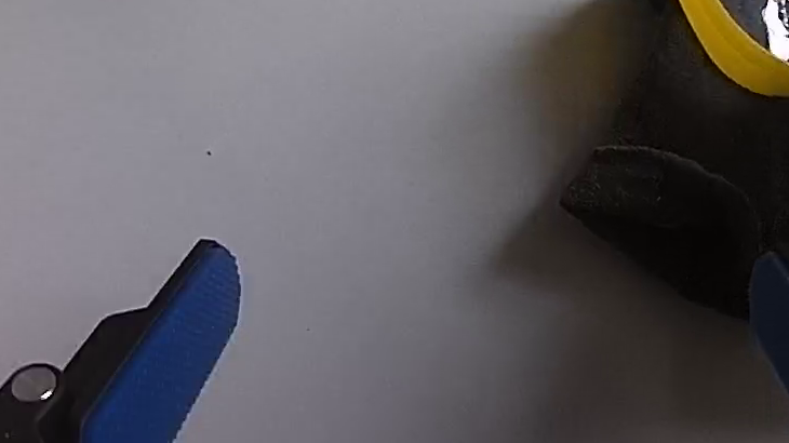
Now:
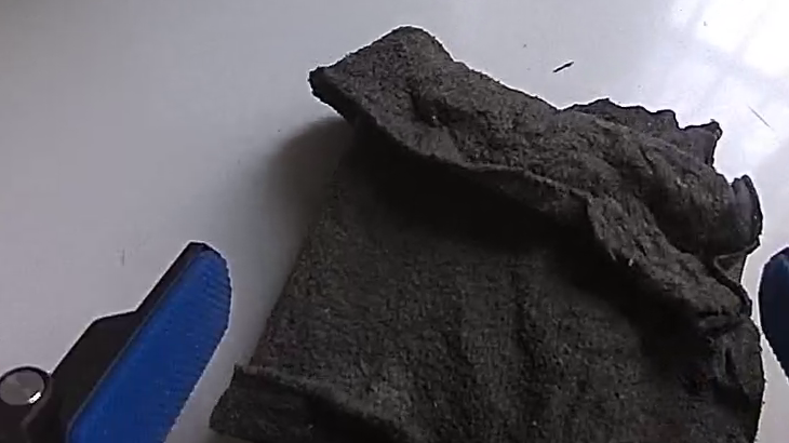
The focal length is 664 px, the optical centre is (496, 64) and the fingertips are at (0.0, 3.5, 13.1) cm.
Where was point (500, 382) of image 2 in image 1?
[786, 183]
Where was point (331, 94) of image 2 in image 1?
out of view
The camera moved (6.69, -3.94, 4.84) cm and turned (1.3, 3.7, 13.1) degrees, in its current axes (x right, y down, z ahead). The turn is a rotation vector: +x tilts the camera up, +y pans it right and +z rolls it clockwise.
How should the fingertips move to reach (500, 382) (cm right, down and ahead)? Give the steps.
Same point in image 1: (786, 183)
Lens distortion: too large to triangulate
Depth ≈ 10.7 cm
Right of the camera ≈ 0.1 cm
Down from the camera ≈ 5.6 cm
Offset = (right, down, depth) - fingertips = (0.1, 5.6, 10.7) - (0.0, 3.5, 13.1) = (0.1, 2.1, -2.4) cm
Between the fingers? maybe
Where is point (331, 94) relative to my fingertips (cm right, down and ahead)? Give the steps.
Same point in image 1: out of view, so can't triangulate
Depth ≈ 13.8 cm
Right of the camera = (x - centre x) * depth / focal length = (331 - 496) * 13.8 / 664 = -3.4 cm
Down from the camera = (y - centre y) * depth / focal length = (94 - 64) * 13.8 / 664 = 0.6 cm
Offset = (right, down, depth) - fingertips = (-3.4, 0.6, 13.8) - (0.0, 3.5, 13.1) = (-3.4, -2.9, 0.7) cm
Between the fingers? no
